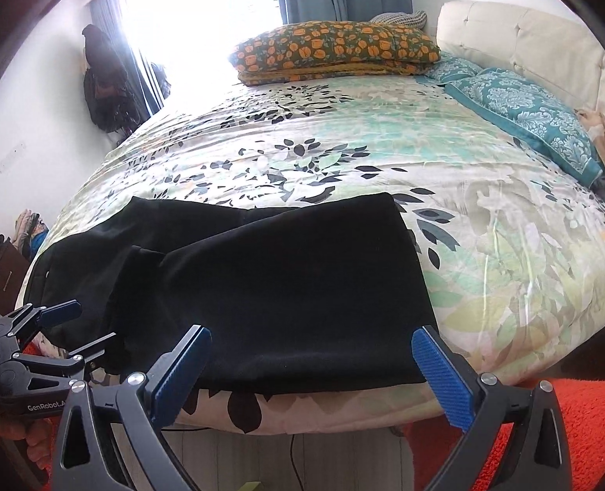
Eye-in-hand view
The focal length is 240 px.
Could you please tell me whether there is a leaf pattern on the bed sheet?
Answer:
Yes, the bed sheet has a pattern of leaves.
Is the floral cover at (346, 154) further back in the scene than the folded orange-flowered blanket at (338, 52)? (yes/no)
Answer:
No
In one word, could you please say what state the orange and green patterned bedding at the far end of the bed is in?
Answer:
Folded
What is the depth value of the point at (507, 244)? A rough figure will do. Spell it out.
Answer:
Twenty centimetres
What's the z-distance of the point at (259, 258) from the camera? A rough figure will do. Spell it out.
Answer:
Twenty-one centimetres
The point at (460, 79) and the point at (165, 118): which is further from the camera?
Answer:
The point at (165, 118)
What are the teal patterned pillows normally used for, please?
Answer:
Resting one's head
